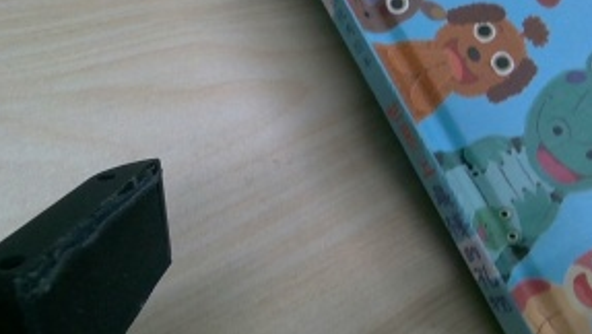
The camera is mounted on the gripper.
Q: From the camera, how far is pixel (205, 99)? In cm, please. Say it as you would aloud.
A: Fourteen centimetres
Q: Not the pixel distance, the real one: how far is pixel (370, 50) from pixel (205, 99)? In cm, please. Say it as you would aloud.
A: Five centimetres
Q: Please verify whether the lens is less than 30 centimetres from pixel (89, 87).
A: Yes
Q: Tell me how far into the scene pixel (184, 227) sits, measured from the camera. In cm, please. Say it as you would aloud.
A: Twelve centimetres
